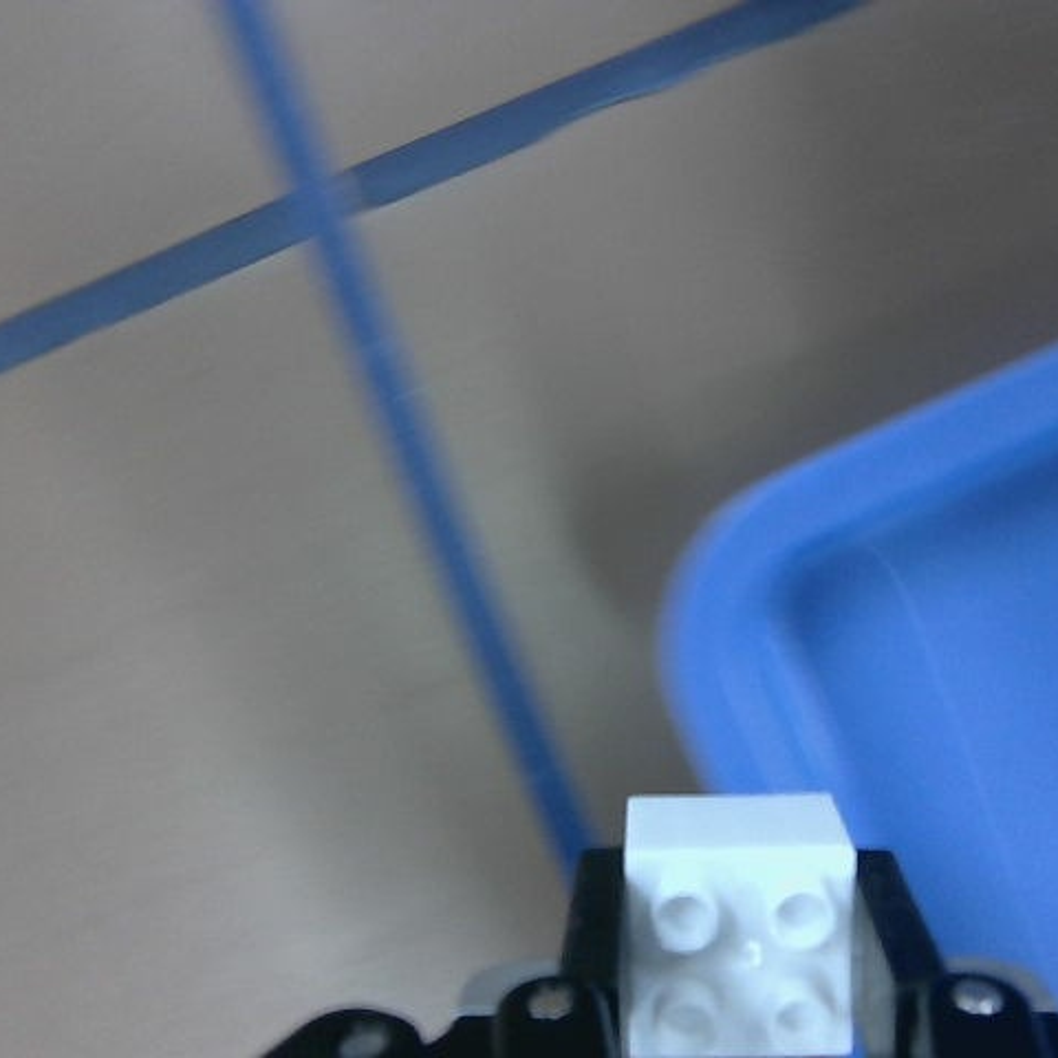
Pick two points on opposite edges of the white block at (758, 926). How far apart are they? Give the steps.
Real span ≈ 3.0 cm
Endpoints: (627, 926), (851, 926)
Span in the image = 851 - 627 = 224 px
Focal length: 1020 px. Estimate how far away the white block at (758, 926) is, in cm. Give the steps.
Distance = focal length · real span / span in the image = 1020 · 3.0 / 224 = 13.7 cm
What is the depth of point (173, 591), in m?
0.238
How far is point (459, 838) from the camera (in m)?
0.245
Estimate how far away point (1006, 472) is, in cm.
22.8
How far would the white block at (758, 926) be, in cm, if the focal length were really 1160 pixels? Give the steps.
Distance = focal length · real span / span in the image = 1160 · 3.0 / 224 = 15.5 cm
